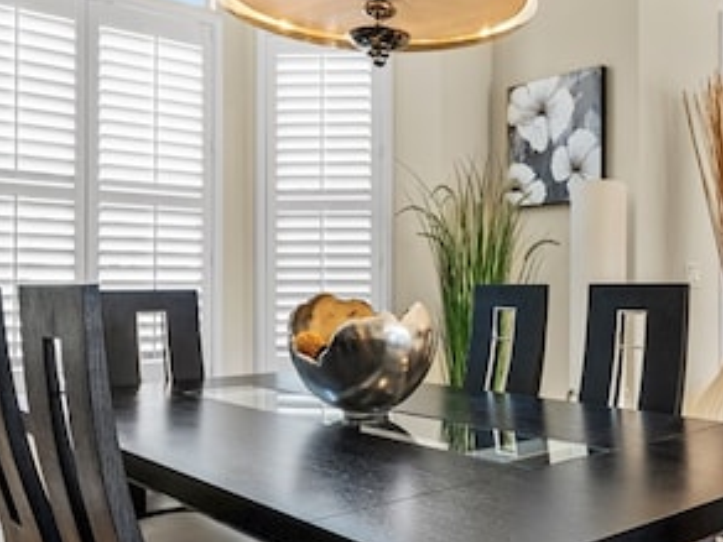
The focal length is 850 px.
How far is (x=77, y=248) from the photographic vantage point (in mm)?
3711

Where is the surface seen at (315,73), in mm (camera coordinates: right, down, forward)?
(-206, -949, 4108)

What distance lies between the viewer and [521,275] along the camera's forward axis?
12.9ft

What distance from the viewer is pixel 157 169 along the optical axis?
3870 millimetres

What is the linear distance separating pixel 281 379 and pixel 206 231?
1.34 m

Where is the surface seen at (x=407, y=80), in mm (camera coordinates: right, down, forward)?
(232, -935, 4140)

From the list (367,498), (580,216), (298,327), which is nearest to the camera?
(367,498)

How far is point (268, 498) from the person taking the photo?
1326 mm

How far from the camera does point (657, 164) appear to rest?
3.56m

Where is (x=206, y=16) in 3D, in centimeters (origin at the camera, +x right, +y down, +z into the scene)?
(-69, -117, 400)

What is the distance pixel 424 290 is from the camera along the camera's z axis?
4.12 metres

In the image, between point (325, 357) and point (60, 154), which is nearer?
point (325, 357)

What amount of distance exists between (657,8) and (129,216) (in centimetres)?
245

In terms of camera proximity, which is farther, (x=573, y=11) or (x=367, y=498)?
(x=573, y=11)

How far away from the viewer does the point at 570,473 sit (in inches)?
55.9

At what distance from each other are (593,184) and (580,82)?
58 centimetres

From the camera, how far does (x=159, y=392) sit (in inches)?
101

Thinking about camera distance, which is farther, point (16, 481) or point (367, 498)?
point (16, 481)

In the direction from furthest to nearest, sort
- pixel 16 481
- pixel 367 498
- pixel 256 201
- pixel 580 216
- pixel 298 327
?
pixel 256 201, pixel 580 216, pixel 298 327, pixel 16 481, pixel 367 498

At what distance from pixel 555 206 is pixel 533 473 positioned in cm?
252

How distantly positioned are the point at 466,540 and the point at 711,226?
3113 millimetres

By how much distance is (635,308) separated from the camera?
90.6 inches

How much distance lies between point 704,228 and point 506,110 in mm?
1114
